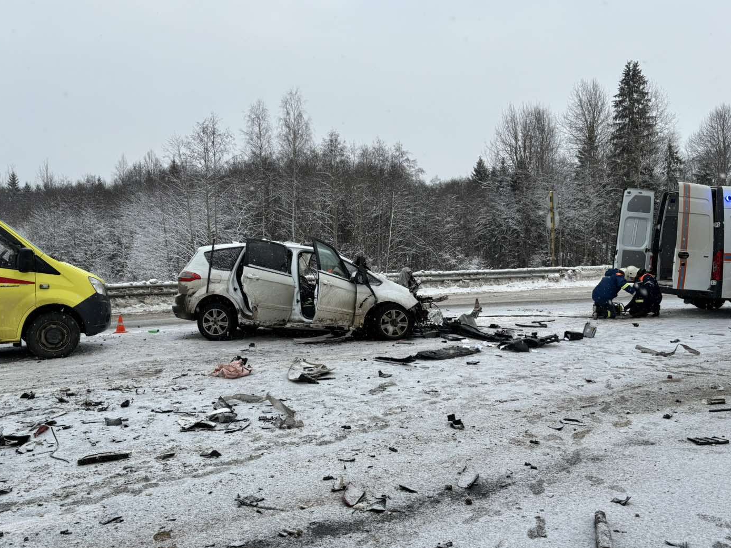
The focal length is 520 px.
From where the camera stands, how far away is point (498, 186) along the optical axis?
44784 millimetres

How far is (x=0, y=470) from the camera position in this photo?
3.71 metres

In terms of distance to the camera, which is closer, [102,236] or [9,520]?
[9,520]

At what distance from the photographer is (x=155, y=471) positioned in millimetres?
3641

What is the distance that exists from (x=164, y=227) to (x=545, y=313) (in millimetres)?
27252

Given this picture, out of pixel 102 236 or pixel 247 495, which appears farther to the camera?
pixel 102 236

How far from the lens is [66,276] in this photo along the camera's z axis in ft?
26.7

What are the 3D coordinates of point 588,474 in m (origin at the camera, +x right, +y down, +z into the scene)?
(1.55, 1.40, 3.60)

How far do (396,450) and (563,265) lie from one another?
3998 cm

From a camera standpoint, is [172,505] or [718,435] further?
[718,435]

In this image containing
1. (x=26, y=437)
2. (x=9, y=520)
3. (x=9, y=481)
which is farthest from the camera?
(x=26, y=437)

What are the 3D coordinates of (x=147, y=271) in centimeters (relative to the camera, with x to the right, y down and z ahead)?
(-1409, -16, 3321)

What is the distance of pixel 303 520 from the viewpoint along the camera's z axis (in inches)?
118

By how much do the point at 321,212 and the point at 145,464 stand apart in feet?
102

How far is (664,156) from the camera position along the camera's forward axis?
4060cm

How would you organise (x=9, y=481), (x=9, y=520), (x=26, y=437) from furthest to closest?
(x=26, y=437), (x=9, y=481), (x=9, y=520)

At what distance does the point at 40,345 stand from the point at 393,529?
723 centimetres

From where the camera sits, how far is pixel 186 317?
9.29 meters

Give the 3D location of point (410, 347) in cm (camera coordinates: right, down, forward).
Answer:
(70, 116, 812)

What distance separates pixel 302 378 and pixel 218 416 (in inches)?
57.3

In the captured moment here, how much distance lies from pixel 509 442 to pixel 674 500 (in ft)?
4.08

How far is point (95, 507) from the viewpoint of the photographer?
3.14 m

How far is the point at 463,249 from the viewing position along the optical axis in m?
43.8
